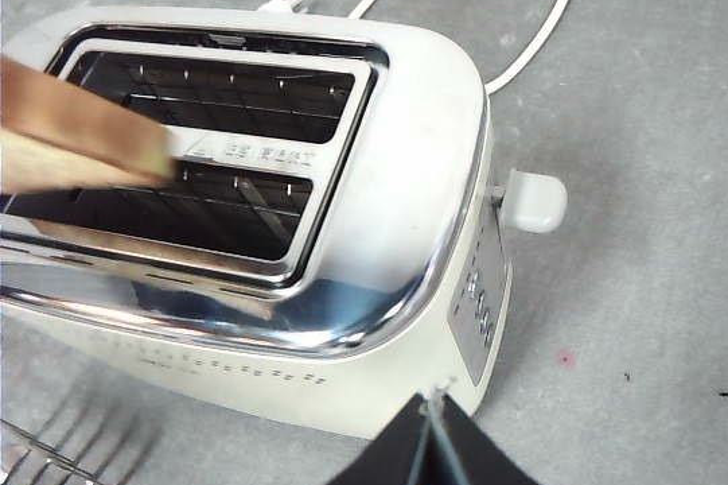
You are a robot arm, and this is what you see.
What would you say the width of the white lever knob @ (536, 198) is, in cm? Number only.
2.8
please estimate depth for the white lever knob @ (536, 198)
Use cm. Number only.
27.0
